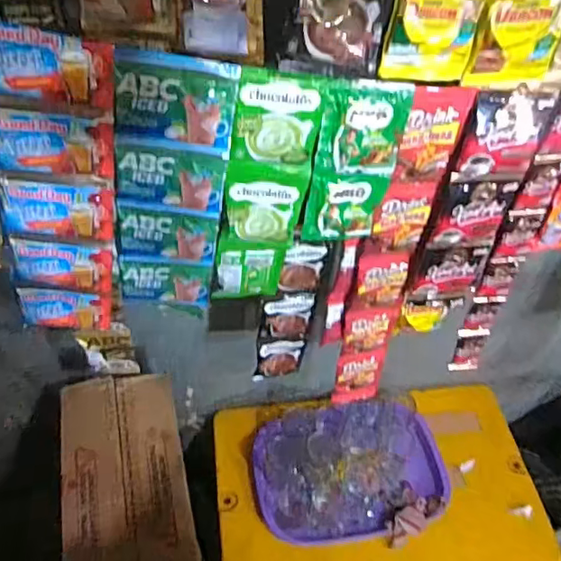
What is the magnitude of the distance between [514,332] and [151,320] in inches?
33.14

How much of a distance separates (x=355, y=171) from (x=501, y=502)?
0.92 m

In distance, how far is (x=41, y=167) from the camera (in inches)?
22.75

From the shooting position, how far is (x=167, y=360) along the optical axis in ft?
3.57

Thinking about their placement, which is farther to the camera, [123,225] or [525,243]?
[525,243]

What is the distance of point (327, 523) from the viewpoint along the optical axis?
3.780 ft

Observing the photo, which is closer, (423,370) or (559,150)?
(559,150)

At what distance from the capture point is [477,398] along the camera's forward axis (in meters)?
1.36

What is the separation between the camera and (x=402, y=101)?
570 mm

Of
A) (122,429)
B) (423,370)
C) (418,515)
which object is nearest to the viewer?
(122,429)

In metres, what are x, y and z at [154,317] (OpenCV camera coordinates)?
(-0.239, 0.071, 1.053)

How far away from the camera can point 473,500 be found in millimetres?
1197

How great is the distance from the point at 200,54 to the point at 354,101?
6.33 inches

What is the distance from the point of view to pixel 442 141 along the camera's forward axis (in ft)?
2.01

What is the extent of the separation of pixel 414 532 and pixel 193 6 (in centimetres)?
105.9

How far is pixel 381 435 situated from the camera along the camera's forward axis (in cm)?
123.6

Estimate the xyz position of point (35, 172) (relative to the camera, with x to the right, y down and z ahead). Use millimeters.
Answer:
(-258, -114, 584)

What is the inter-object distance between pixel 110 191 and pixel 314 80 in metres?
0.25

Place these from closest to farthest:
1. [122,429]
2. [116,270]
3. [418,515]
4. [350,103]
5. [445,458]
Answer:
[350,103] → [116,270] → [122,429] → [418,515] → [445,458]

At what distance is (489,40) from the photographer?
21.12 inches

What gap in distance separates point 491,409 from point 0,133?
1220mm

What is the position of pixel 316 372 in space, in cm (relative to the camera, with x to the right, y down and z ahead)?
(8.4, 21.7, 131.2)

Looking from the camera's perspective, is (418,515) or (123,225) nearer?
(123,225)
